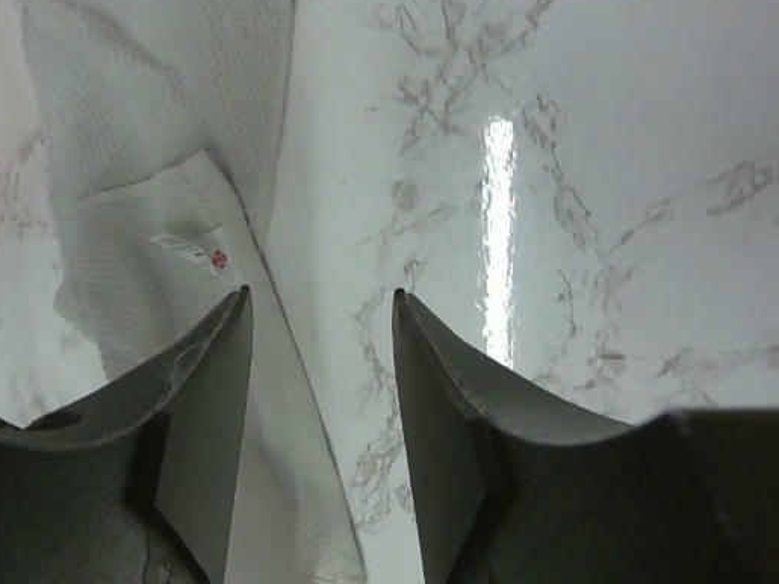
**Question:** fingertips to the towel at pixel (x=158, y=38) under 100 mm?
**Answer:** nope

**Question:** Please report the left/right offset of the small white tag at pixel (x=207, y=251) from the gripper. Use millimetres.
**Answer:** left 62 mm

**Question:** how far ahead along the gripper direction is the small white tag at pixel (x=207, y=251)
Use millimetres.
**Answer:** 115 mm

